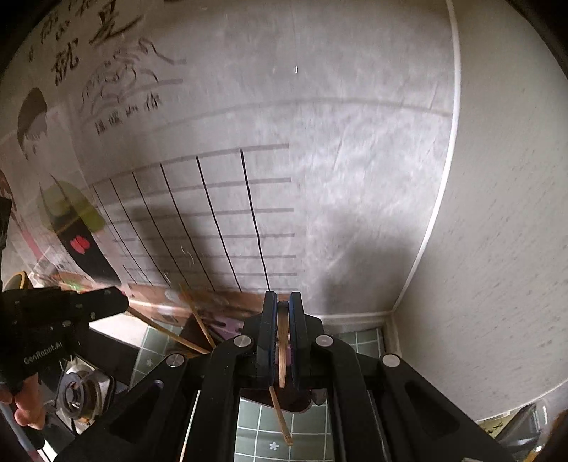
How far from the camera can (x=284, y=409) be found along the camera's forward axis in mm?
187

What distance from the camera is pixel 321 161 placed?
16.7 cm

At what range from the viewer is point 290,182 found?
0.596ft

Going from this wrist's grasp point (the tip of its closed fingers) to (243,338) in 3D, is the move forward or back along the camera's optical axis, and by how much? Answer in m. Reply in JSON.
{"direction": "back", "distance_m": 0.049}

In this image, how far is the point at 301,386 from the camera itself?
6.5 centimetres

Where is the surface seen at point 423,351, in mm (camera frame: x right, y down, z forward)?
(163, 127, 191)

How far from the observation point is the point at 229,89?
13.1 cm

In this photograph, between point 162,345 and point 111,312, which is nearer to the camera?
point 111,312

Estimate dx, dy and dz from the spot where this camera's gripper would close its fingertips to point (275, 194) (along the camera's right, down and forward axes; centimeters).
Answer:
(-0.8, -7.7, 6.2)

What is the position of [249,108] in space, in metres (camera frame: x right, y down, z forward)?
(-0.025, -0.099, 0.141)

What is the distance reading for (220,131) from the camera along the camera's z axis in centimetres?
15.4

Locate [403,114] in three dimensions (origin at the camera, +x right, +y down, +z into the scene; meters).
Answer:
(0.093, -0.098, 0.130)

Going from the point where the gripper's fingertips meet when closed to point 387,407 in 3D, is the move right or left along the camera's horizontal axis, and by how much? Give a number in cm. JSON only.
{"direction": "right", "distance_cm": 3.1}

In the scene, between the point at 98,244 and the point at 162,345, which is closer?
the point at 98,244

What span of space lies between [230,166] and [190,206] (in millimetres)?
65

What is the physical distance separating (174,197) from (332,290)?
0.22 meters

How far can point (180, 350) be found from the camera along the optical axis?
329 millimetres

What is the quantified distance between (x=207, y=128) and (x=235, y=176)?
0.161 ft

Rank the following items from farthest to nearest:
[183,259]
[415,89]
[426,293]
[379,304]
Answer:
1. [379,304]
2. [183,259]
3. [426,293]
4. [415,89]

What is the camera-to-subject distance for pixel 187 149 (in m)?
0.17

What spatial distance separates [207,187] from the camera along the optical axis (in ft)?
0.62

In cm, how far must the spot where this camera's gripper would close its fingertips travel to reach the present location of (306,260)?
11.8

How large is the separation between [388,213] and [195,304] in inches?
12.38

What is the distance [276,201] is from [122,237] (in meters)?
0.23

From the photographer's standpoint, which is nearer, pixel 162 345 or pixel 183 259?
pixel 183 259

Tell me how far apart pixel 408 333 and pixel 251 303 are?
0.749ft

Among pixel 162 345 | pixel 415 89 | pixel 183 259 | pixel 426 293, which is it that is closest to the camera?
pixel 415 89
